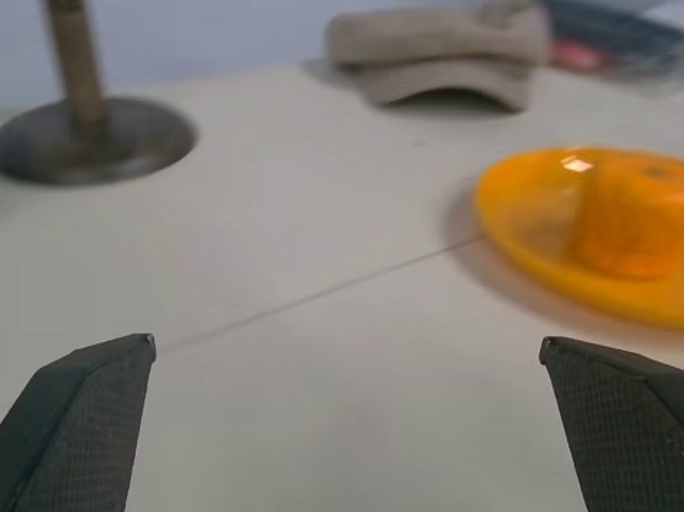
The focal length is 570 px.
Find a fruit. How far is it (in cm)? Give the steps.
Position in the image: (641, 214)
Edges: (624, 277), (657, 158)
Size in the image = sqrt((657 - 624)^2 + (277 - 158)^2) = 123 px
Actual size ≈ 6.5 cm
Distance from the camera = focal length * actual size / size in the image = 570 * 6.5 / 123 = 30.1 cm
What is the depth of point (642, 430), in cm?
7.4
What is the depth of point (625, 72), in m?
0.577
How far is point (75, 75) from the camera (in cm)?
41.5
